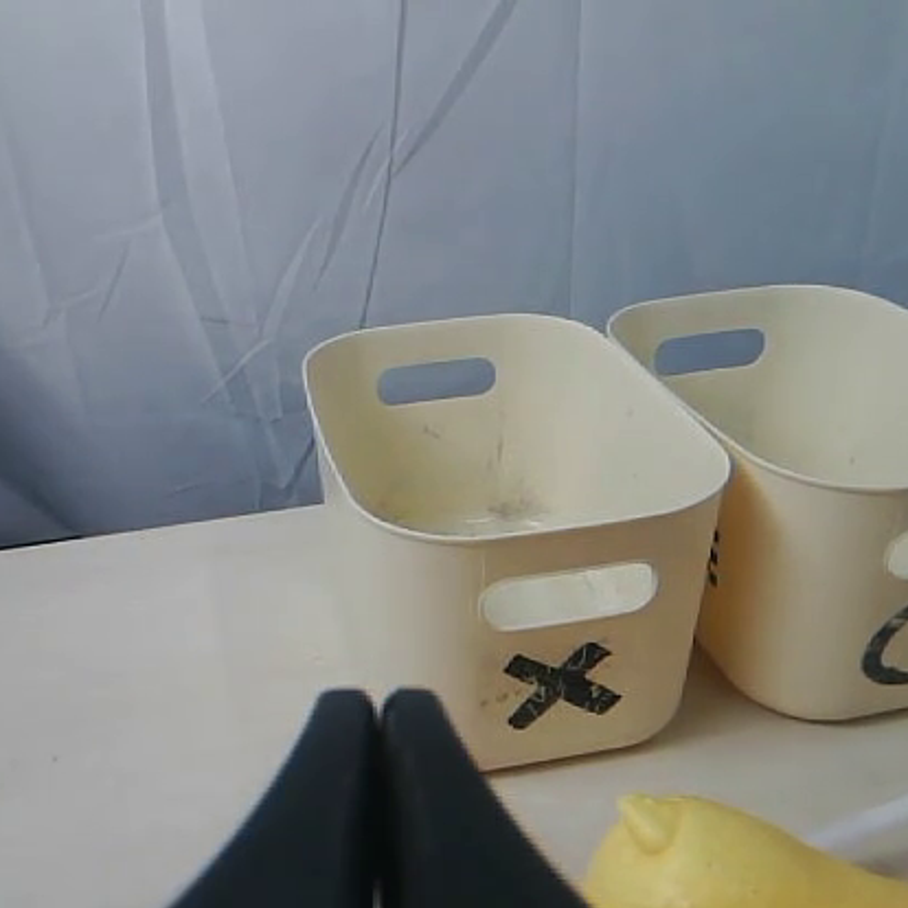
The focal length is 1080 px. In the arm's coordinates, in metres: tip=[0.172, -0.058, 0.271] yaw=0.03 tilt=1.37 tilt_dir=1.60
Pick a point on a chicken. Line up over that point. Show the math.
Chicken: pixel (746, 889)
Spot straight below the gripper: below the picture
Offset right in the picture ≈ 0.110 m
Offset up in the picture ≈ 0.129 m
Picture right, in the arm's axes = (cos(yaw), sin(yaw)) = (cos(0.03), sin(0.03)) = (1.000, 0.030)
Picture up, in the arm's axes = (-sin(yaw), cos(yaw)) = (-0.030, 1.000)
Move = offset right × picture right + offset up × picture up = 0.110 × (1.000, 0.030) + 0.129 × (-0.030, 1.000) = (0.106, 0.132) m
Goal = tip + move = (0.172, -0.058) + (0.106, 0.132) = (0.278, 0.074) m
Distance to move = √(0.106² + 0.132²) = 0.169 m
Already lined up (within 0.02 m)? 0.169 ≥ 0.02, so no
